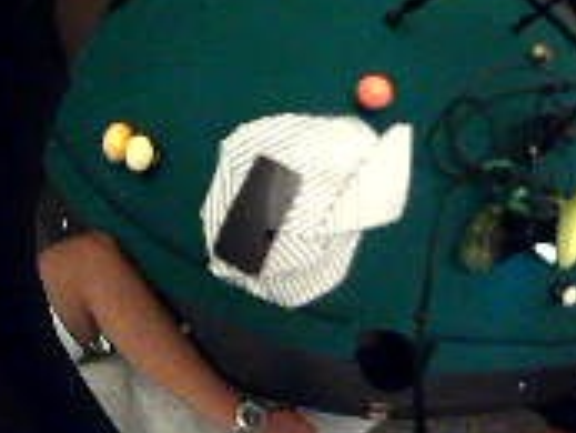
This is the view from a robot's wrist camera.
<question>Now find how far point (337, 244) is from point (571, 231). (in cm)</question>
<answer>I get 28.9 cm.</answer>
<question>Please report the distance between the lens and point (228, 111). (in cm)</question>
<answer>The camera is 40.2 cm from point (228, 111).</answer>
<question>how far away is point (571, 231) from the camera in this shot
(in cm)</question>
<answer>Around 16.2 cm.</answer>
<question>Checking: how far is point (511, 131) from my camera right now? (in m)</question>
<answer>About 0.401 m.</answer>
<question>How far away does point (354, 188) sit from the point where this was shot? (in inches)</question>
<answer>Roughly 13.9 in.</answer>
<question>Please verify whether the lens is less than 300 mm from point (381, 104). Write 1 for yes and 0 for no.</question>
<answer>0</answer>
